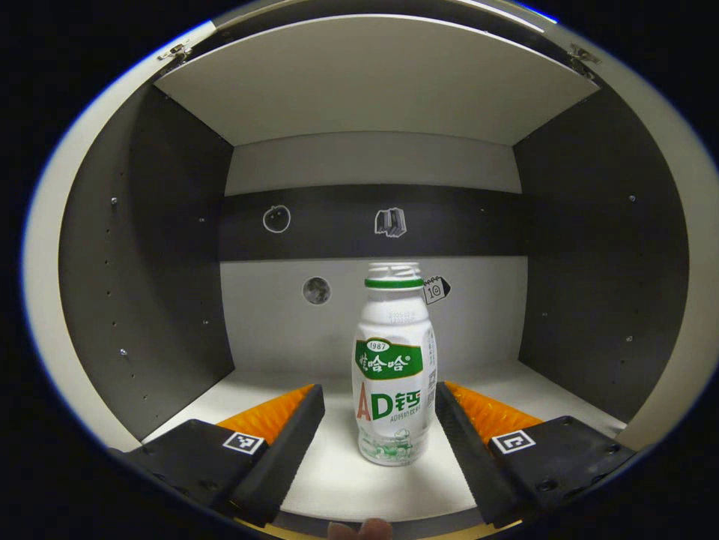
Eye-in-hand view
What's the camera's distance to point <499, 255>?
Answer:
32.9 centimetres.
What is the depth value of point <509, 340>?
Answer:
33.3 centimetres.
Which of point <273, 365> and point <290, 121> is at the greater distance from the camera?
Answer:
Point <273, 365>.
I want to know how far point <305, 357> is from the camera.
Answer:
34.2 centimetres.
